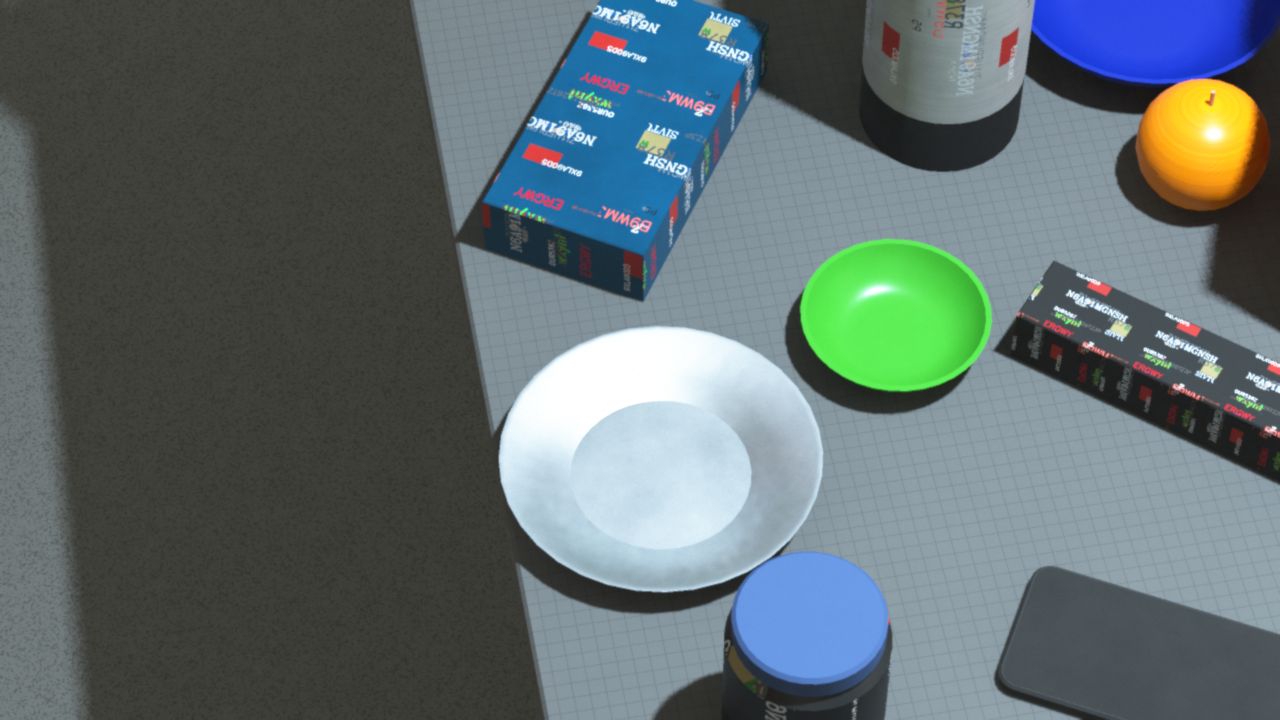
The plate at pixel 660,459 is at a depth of 1.71m.
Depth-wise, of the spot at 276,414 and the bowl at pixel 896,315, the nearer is the bowl at pixel 896,315.
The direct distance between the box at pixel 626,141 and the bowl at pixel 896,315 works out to 0.17m.
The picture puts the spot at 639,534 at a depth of 1.68m.
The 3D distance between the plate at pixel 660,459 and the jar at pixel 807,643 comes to 0.21m.
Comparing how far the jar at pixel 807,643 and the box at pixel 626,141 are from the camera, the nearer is the jar.
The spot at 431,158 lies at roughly 2.76m from the camera.
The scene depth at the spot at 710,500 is 1.69m.
